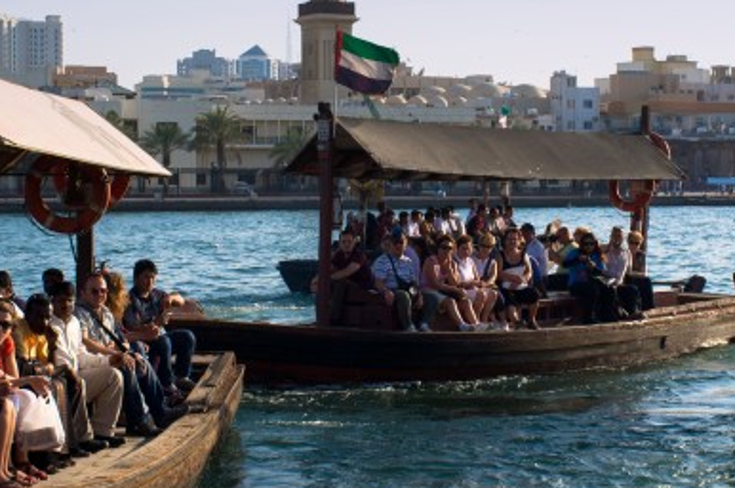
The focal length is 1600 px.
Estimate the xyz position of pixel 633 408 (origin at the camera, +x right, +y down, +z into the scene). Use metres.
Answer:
(3.07, 1.91, 18.55)

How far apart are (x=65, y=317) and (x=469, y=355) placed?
8038 millimetres

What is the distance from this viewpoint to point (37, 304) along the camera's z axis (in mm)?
11130

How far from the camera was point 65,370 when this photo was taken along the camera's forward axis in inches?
446

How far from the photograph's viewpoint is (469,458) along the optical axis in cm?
1524

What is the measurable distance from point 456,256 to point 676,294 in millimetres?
5748

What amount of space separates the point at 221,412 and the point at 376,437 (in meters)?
2.20

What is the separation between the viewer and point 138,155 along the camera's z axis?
15990mm

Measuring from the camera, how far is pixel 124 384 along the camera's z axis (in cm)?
1241

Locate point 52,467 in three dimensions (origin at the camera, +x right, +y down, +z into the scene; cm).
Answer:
(-212, 150, 1077)

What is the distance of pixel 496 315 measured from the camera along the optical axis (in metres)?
20.7

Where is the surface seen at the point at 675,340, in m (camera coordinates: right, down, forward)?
(4.33, 1.35, 22.56)

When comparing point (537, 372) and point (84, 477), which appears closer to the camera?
point (84, 477)

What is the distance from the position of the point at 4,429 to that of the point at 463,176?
38.8 ft

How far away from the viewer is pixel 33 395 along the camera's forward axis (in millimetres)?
10394

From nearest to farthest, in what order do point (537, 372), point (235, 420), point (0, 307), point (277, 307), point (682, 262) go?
point (0, 307) → point (235, 420) → point (537, 372) → point (277, 307) → point (682, 262)

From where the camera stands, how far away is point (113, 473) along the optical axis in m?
10.5

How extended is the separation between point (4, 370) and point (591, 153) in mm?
15584

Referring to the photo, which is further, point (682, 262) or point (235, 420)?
point (682, 262)

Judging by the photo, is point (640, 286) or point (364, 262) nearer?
point (364, 262)

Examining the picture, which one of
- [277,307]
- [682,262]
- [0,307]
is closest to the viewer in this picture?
[0,307]

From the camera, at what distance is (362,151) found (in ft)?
61.3

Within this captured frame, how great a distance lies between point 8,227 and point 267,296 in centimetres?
4402
